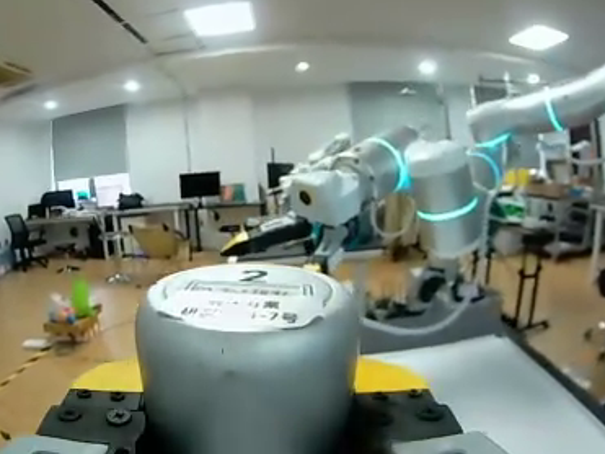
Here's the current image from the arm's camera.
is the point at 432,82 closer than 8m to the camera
yes

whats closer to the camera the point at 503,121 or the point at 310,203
the point at 310,203

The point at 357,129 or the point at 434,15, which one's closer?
the point at 434,15

